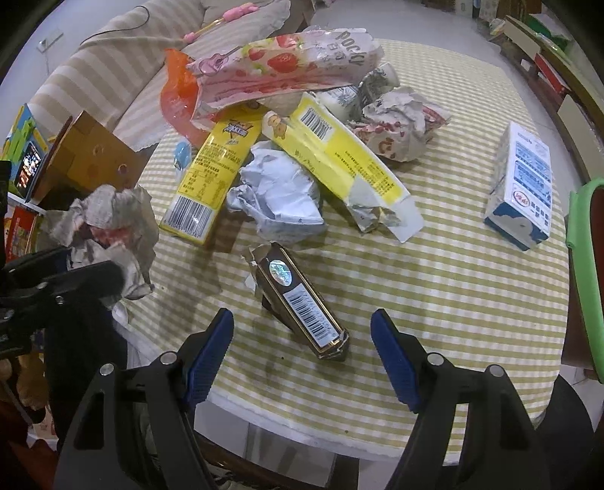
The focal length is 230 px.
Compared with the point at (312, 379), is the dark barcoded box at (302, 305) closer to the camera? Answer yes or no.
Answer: Yes
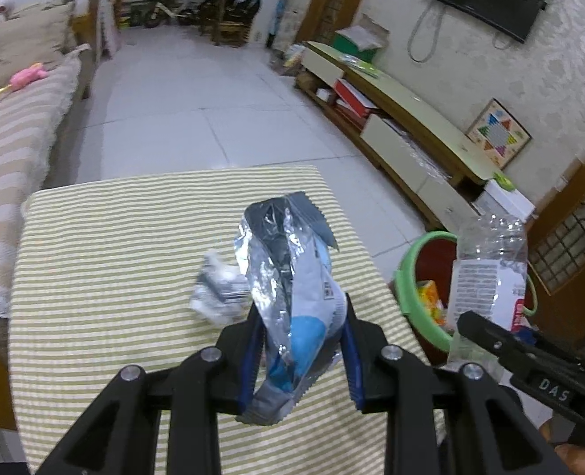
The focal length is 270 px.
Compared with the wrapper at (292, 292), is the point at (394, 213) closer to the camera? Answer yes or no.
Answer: No
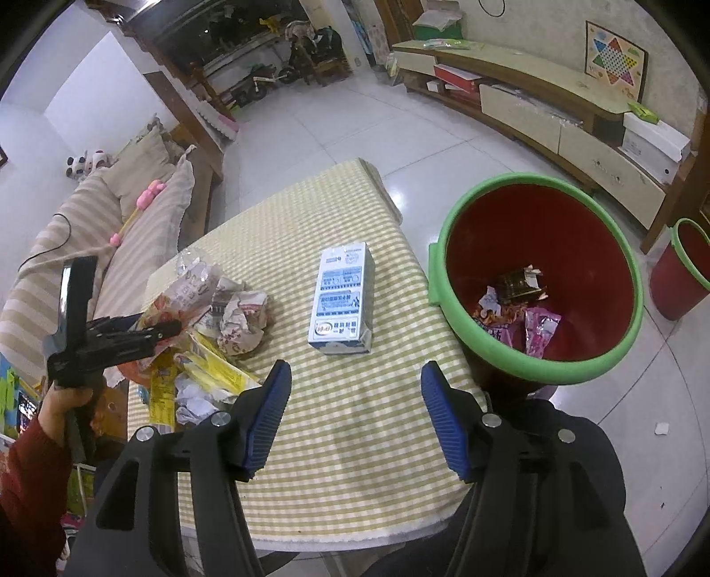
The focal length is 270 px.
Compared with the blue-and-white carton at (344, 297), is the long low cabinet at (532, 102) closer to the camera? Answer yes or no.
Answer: No
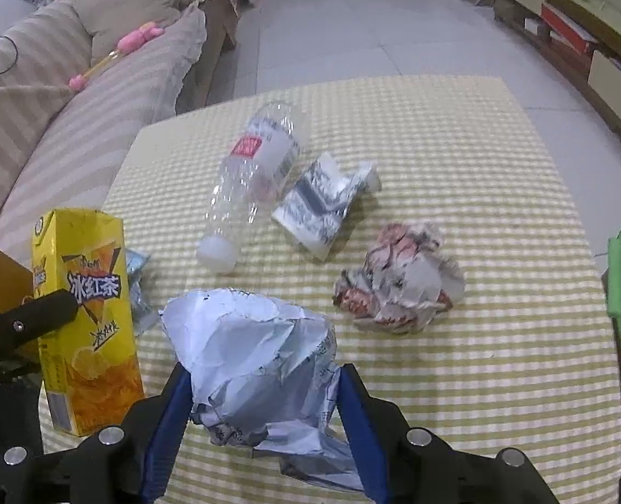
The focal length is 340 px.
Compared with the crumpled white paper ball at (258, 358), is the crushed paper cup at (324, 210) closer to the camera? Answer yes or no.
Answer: No
